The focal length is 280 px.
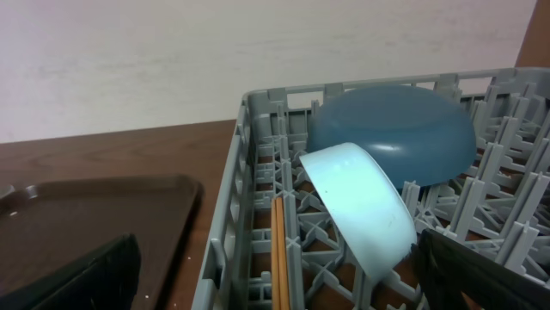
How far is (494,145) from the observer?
0.271m

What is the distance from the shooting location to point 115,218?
36.5 cm

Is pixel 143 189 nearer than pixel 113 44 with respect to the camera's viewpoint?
Yes

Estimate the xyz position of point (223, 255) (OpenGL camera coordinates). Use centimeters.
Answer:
(-3.4, -7.0, -19.3)

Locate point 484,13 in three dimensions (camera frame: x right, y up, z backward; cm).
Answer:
(40.9, 27.1, -53.3)

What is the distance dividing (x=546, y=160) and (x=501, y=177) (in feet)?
0.150

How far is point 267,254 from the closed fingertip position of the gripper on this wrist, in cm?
20.8

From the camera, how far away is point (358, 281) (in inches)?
8.48

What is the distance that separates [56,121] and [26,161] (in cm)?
10.3

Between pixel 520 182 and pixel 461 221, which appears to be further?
pixel 520 182

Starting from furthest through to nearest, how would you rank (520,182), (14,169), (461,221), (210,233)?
(14,169), (520,182), (461,221), (210,233)

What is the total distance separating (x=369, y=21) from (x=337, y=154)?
423 mm

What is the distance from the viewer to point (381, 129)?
29.6cm

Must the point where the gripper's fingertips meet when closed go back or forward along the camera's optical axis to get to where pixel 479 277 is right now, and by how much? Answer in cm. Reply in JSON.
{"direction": "back", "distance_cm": 2.7}

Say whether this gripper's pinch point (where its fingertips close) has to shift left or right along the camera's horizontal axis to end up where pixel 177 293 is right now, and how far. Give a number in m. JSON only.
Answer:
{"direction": "left", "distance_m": 0.092}

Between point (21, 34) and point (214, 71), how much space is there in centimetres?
35.4

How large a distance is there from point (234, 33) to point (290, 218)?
16.09 inches

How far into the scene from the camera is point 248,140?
38.6cm

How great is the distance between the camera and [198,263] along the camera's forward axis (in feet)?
0.977

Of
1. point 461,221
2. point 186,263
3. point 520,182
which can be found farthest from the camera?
point 520,182

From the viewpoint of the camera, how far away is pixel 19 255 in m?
0.325

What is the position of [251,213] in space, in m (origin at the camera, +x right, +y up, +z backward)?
(-0.024, -0.070, -0.323)

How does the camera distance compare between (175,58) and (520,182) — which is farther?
(175,58)

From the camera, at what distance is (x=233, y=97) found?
1.920 ft

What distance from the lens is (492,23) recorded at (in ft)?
1.781

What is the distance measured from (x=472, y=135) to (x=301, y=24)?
358 millimetres

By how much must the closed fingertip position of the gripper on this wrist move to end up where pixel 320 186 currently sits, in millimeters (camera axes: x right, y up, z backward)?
(34, 12, -98)
